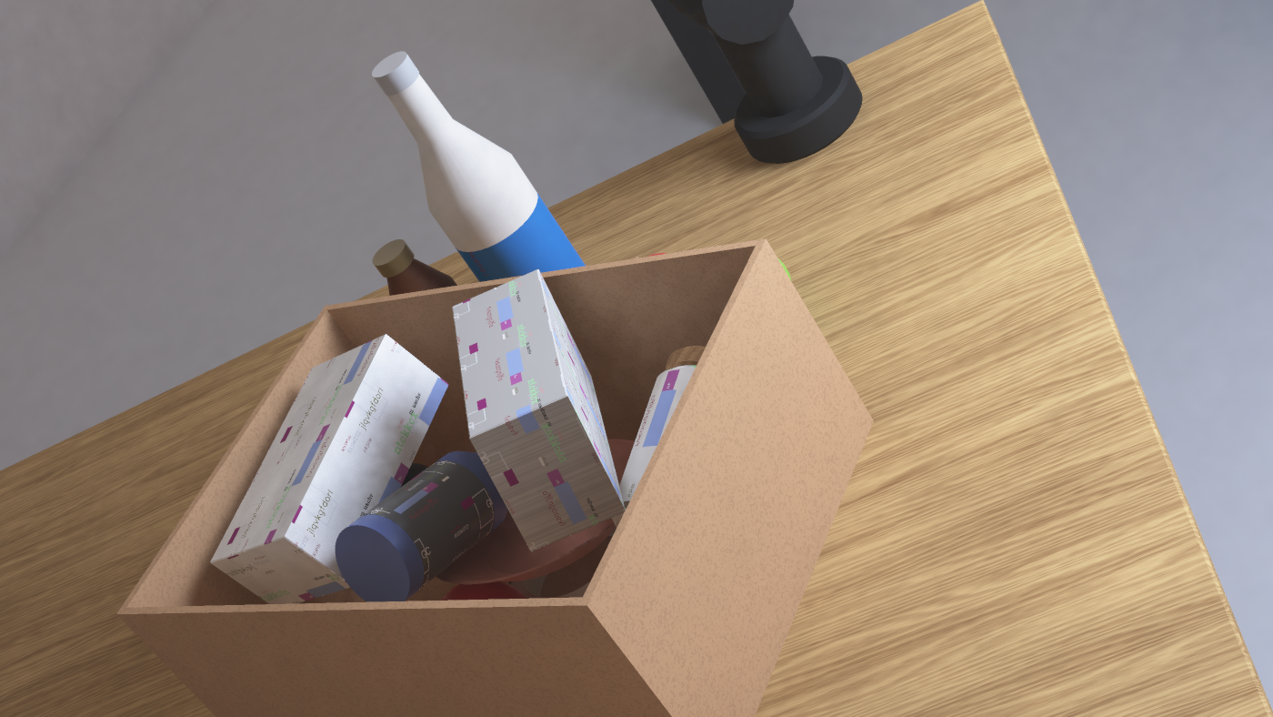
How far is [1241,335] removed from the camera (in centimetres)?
235.1

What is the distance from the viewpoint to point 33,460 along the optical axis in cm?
192.0

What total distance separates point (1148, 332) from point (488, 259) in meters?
1.244

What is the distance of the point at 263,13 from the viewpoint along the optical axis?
5.039 meters

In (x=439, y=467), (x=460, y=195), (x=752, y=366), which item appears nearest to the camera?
(x=752, y=366)

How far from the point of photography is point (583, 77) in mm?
3799

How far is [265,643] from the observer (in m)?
1.230

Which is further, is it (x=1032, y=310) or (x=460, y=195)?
(x=460, y=195)

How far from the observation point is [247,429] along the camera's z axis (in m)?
1.383

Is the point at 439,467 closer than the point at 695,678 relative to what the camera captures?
No

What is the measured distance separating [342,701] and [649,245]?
0.543 m

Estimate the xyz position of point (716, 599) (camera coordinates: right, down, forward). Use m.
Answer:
(0.048, 0.144, 1.147)

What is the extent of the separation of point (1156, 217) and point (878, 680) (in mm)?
1610

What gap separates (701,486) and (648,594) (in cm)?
8.4

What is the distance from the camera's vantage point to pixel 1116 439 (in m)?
1.190

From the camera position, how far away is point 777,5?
1.550m

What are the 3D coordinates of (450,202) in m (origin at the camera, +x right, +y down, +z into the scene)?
(-0.139, -0.116, 1.430)
